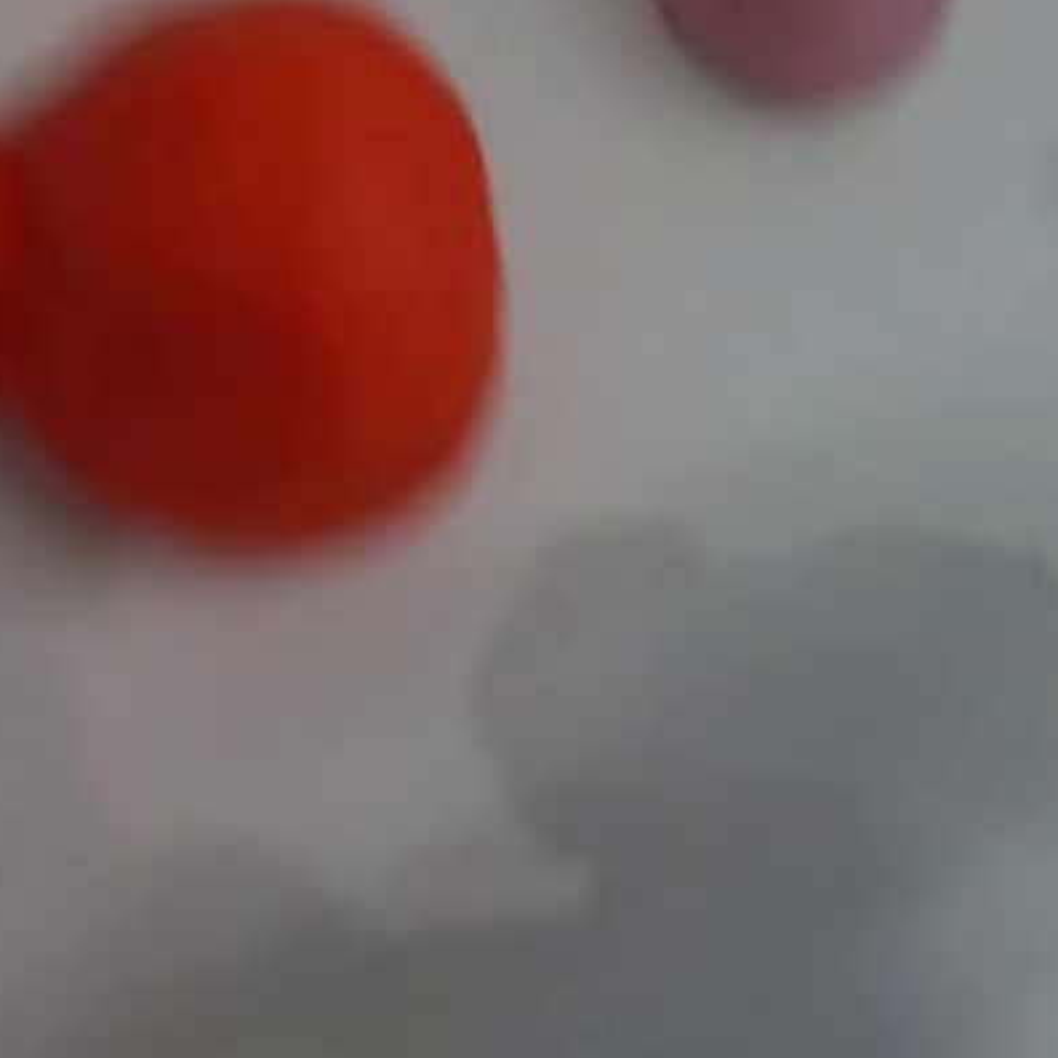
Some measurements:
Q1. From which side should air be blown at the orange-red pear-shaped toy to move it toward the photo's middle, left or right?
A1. left

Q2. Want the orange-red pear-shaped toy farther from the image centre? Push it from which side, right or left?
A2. right

